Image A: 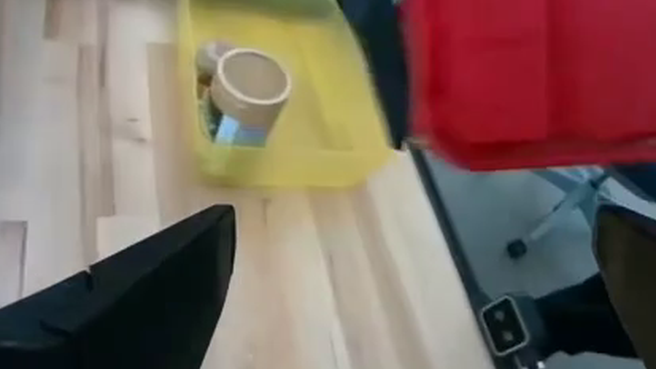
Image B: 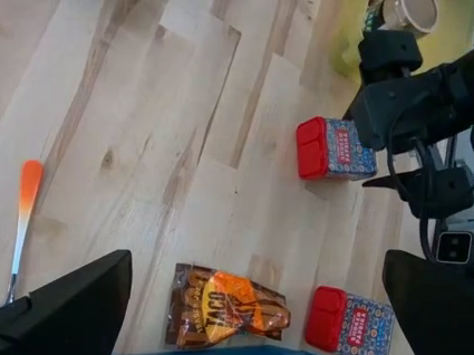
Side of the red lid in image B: right.
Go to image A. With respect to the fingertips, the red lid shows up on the right side of the frame.
